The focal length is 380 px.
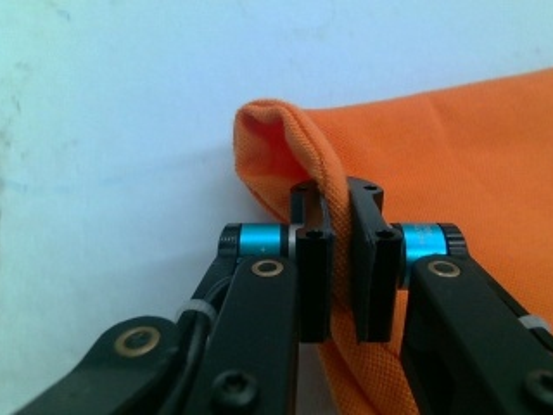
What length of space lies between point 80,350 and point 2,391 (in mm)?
17

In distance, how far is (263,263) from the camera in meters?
0.07

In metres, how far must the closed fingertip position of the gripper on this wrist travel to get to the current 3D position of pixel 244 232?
0.03

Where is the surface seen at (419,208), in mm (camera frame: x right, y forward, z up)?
(48, 125, 0)

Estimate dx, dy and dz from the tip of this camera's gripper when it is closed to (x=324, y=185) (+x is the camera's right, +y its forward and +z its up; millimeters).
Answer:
(-4, -14, 8)

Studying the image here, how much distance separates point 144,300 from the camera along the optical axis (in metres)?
0.11

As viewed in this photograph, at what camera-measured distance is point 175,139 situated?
0.450ft

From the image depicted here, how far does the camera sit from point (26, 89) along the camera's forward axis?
14.2 centimetres

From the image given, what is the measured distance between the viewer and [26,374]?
0.310ft

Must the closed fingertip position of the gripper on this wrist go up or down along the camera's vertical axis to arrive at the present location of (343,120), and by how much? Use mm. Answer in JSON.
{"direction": "up", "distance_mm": 35}

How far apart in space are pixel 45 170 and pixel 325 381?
107mm

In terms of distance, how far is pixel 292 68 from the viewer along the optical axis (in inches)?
6.51

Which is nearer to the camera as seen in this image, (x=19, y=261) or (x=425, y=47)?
(x=19, y=261)

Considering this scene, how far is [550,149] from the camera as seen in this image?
0.15 metres

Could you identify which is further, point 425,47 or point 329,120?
point 425,47

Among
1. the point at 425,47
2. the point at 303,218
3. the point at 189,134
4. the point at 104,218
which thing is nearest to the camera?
the point at 303,218

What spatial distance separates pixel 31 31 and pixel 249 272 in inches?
5.98

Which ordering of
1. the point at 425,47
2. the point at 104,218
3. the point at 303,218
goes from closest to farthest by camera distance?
the point at 303,218
the point at 104,218
the point at 425,47

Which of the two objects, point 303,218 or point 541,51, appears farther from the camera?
point 541,51

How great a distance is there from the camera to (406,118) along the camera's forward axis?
145 mm

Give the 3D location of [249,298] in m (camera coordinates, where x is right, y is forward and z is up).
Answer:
(-0.005, 0.065, -0.016)

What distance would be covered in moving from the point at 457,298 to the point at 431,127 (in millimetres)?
100

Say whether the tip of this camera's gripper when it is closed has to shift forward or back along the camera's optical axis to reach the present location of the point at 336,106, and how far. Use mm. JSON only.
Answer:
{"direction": "forward", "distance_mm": 45}

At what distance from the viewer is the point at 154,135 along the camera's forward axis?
5.38 inches

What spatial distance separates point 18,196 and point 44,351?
0.05 meters

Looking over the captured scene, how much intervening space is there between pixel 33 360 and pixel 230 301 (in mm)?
65

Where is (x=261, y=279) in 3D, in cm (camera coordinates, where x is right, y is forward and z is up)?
(-0.3, 7.0, -1.3)
